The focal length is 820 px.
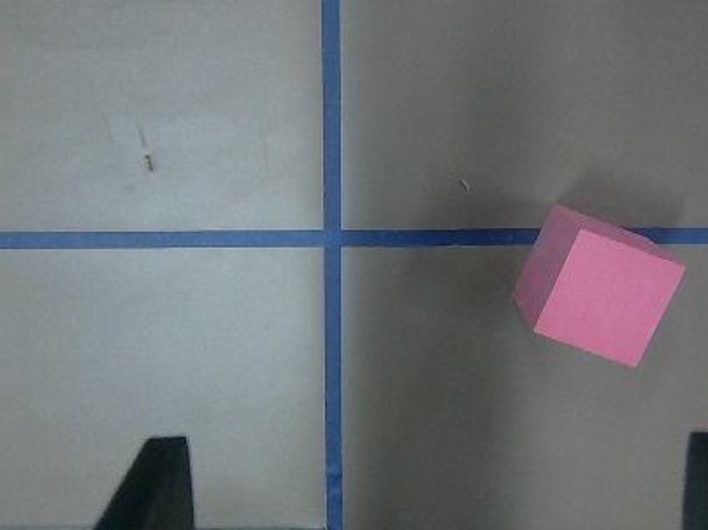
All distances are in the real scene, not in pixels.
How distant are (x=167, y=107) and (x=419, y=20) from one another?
144 millimetres

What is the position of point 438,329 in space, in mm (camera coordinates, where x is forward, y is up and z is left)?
(482, -38, -50)

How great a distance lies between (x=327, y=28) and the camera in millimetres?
436

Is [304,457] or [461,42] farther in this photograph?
[304,457]

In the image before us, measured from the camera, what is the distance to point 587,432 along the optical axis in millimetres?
499

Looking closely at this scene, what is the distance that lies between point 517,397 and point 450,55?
20.6cm

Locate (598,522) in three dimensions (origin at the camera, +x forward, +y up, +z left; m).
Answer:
(0.516, -0.162, -0.154)

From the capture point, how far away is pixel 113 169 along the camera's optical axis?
1.500 feet

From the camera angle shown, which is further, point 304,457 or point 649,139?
point 304,457

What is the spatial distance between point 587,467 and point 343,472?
0.151m

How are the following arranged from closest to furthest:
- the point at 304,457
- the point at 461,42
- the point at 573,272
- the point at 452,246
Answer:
1. the point at 573,272
2. the point at 461,42
3. the point at 452,246
4. the point at 304,457

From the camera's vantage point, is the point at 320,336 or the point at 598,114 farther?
the point at 320,336

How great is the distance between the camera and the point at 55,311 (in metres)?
0.480

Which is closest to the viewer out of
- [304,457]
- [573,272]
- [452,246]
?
[573,272]

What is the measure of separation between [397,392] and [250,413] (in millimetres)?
89

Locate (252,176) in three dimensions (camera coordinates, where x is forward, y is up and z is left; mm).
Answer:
(458, 49, 57)

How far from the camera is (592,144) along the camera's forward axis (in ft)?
1.481

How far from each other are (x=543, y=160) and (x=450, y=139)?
0.176 ft

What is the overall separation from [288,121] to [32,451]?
255 millimetres

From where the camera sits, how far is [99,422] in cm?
49.9

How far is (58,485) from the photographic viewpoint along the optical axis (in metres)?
0.511

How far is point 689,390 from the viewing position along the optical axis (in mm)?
491

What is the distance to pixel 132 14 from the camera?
1.426 feet
